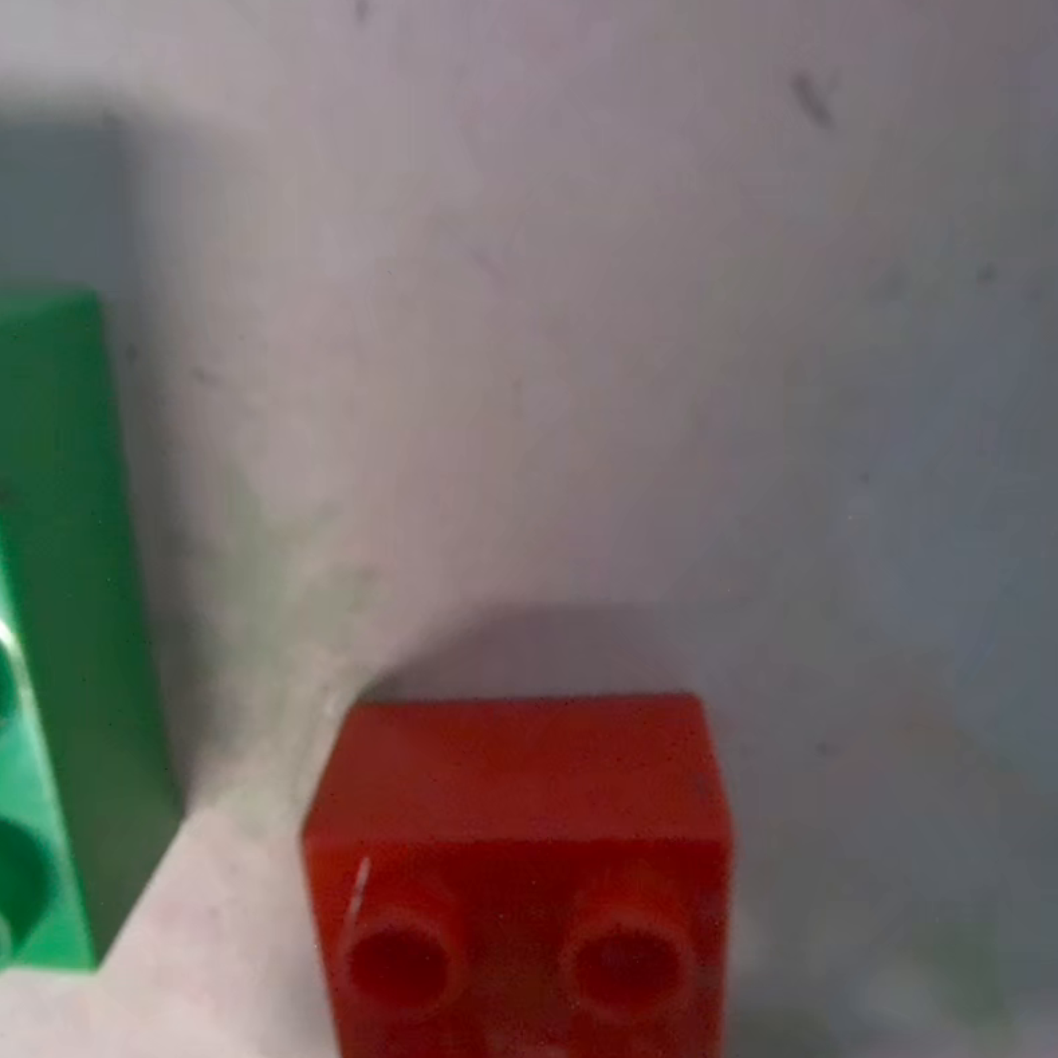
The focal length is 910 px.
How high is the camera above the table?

Approx. 72 mm.

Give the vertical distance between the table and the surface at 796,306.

Approx. 0 mm.

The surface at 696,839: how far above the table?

Approx. 19 mm.

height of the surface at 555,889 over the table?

Approx. 19 mm.

